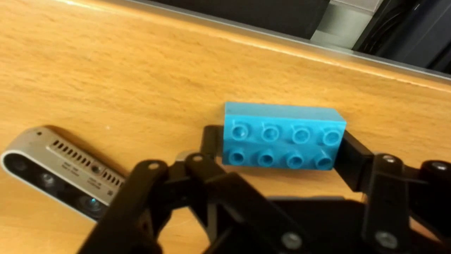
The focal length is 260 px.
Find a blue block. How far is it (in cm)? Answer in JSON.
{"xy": [283, 141], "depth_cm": 14.4}
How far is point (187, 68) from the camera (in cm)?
15.0
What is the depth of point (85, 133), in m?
0.172
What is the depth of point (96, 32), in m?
0.141
